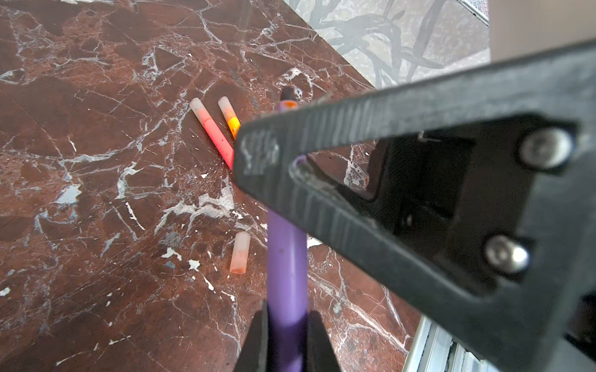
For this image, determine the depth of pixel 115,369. 17.6 cm
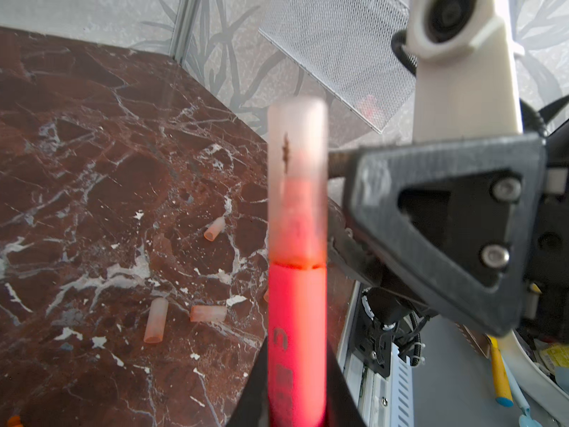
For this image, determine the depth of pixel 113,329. 22.7 cm
